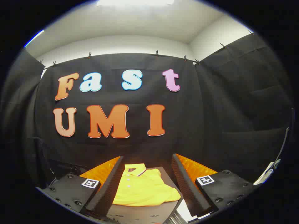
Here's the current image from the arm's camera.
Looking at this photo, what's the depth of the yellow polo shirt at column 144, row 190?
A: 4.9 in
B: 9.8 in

B

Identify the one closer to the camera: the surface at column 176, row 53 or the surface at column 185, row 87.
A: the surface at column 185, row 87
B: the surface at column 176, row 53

A

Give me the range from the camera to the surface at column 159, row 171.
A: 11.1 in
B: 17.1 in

B

